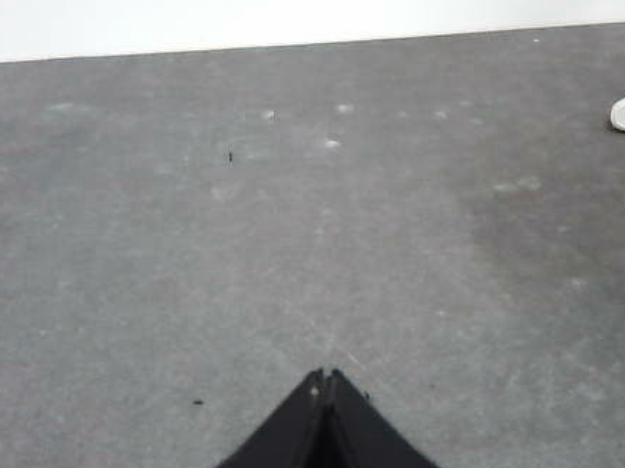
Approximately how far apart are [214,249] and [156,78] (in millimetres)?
324

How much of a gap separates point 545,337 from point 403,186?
161 mm

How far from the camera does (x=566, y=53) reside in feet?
2.096

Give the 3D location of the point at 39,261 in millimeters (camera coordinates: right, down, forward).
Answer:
(-157, 16, 379)

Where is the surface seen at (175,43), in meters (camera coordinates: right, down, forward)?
(-0.147, -0.204, 0.712)

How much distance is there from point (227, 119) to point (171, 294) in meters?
0.237

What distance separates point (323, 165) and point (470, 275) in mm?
158

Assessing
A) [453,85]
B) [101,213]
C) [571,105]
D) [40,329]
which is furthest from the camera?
[453,85]

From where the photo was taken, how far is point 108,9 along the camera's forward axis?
690mm

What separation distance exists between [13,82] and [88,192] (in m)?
0.276

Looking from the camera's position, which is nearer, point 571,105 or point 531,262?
point 531,262

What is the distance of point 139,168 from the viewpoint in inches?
18.75

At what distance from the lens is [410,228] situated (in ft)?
1.271

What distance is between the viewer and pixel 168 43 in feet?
2.335

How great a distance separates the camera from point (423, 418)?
0.862 ft

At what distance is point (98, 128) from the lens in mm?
541

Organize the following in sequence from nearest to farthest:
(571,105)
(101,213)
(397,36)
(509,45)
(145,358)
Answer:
(145,358), (101,213), (571,105), (509,45), (397,36)

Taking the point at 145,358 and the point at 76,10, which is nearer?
the point at 145,358

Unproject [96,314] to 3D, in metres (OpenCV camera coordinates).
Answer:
(-0.110, 0.041, 0.334)

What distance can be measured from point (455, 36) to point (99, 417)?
56.9 centimetres

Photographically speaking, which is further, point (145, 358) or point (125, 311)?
point (125, 311)

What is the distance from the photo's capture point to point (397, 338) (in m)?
0.305

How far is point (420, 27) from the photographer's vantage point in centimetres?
72.3
